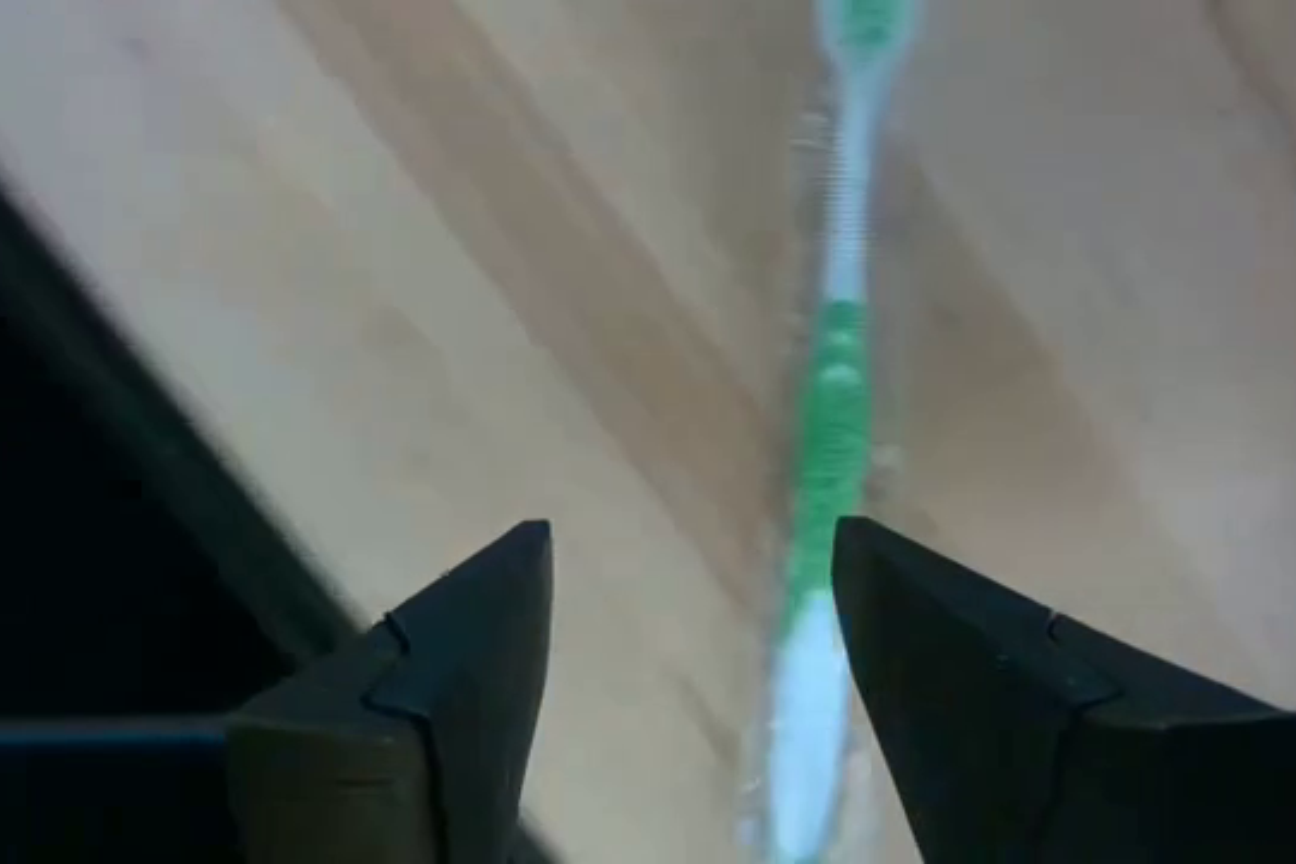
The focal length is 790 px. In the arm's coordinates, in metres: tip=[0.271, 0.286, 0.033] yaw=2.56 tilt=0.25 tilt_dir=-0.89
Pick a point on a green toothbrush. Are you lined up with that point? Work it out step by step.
Green toothbrush: at (829, 457)
Going straight down, the gripper lands at: (743, 473)
Gap right in the picture ≈ 0.015 m
Gap up in the picture ≈ 0.004 m
Picture right, in the arm's axes = (cos(yaw), sin(yaw)) = (cos(2.56), sin(2.56)) = (-0.836, 0.549)
Picture up, in the arm's axes = (-sin(yaw), cos(yaw)) = (-0.549, -0.836)
Move = gap right × picture right + gap up × picture up = 0.015 × (-0.836, 0.549) + 0.004 × (-0.549, -0.836) = (-0.015, 0.005) m
New position = tip + move = (0.271, 0.286) + (-0.015, 0.005) = (0.256, 0.291) m
Distance to move = √((-0.015)² + 0.005²) = 0.016 m
Lined up (within 0.02 m)? 0.016 < 0.02, so yes
